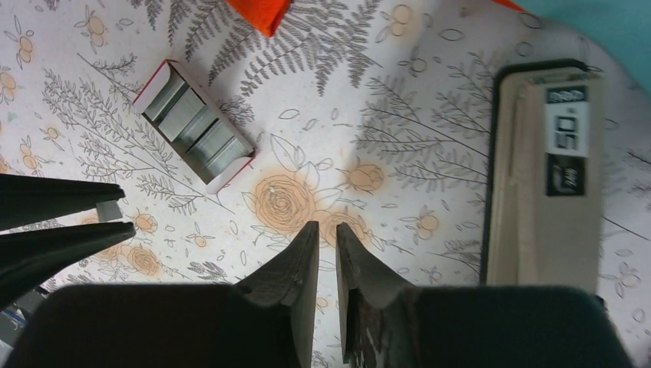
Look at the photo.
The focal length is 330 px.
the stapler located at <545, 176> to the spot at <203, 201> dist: 7.7 in
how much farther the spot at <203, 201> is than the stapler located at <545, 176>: 4.1 in
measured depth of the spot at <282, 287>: 3.0 in
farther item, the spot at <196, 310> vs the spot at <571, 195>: the spot at <571, 195>
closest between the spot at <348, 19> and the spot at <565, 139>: the spot at <565, 139>
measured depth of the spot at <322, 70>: 6.8 in
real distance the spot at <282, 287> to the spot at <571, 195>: 4.4 in
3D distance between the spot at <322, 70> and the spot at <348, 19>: 1.1 in
